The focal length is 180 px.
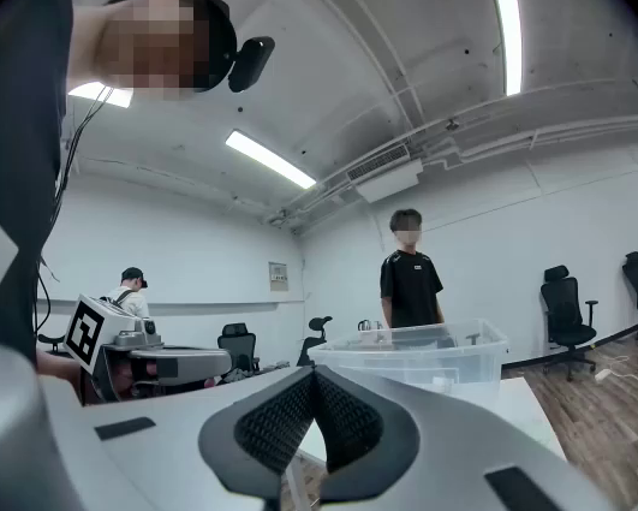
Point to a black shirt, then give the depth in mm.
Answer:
[410,284], 1161 mm

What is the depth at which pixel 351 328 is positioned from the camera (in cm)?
299.3

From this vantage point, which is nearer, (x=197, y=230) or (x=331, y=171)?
(x=197, y=230)

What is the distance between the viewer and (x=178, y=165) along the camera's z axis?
2.00 m

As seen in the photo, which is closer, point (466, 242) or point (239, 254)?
point (466, 242)

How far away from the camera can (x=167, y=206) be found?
84.63 inches

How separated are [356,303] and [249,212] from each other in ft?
8.37

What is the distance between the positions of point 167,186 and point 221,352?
311.5 cm

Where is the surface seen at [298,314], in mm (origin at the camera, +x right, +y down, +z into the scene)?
(-420, 1203, 3570)

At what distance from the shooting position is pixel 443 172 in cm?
249.6

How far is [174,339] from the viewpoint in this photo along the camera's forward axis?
1.81 m

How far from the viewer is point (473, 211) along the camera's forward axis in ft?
7.08

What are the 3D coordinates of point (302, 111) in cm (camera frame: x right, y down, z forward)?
(-19.9, -176.8, 193.5)

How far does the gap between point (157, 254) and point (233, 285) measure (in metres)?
1.18

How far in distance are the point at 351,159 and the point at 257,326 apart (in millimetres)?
3164

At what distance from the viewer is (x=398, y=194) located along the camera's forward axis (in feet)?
9.62

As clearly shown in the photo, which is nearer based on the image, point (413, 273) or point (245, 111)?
point (413, 273)

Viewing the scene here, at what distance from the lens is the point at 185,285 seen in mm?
2101

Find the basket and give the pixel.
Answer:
(423, 356)
